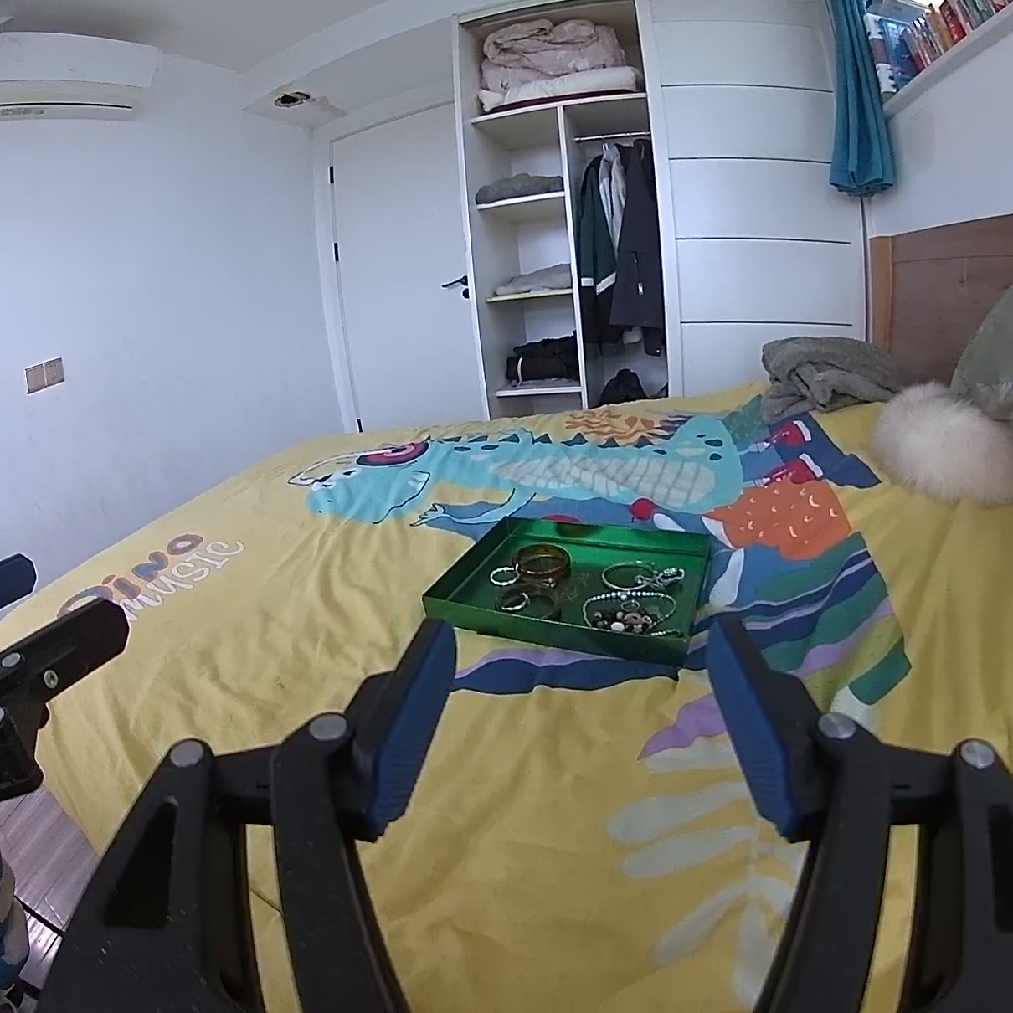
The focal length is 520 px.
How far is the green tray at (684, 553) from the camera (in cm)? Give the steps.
Real span ≈ 30.9 cm
Edges: (450, 568), (697, 600)
Span in pixels = √((697 - 450)² + (600 - 568)²) = 249 px
Distance = focal length × real span / span in pixels = 520 × 30.9 / 249 = 64.5 cm
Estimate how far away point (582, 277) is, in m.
1.81
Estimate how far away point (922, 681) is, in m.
0.30
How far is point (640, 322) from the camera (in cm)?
177.0
